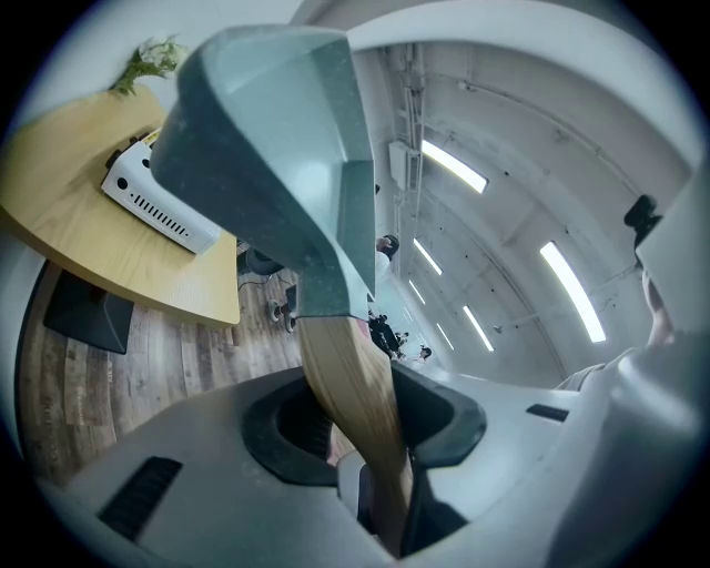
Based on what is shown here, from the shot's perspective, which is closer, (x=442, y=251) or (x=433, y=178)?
(x=433, y=178)

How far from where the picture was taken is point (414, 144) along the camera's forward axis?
249.5 centimetres

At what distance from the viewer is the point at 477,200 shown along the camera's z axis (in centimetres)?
226.2

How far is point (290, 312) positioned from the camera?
1978 mm

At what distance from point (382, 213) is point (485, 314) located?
387.2 cm

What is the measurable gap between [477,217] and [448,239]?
1.339 meters

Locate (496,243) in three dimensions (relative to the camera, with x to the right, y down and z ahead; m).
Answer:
(2.428, -0.676, 2.385)

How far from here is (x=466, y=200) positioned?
2.508 meters

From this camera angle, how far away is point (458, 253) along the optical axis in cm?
375.0

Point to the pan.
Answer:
(276, 144)

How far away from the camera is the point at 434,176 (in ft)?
9.609

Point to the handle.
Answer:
(346,389)

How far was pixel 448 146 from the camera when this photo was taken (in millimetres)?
2010

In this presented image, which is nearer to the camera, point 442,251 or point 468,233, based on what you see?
point 468,233

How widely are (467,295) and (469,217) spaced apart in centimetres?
231.1

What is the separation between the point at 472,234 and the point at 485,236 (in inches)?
11.95

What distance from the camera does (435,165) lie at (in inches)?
106.06

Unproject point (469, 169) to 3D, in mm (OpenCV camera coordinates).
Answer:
(1347, -1353, 1550)
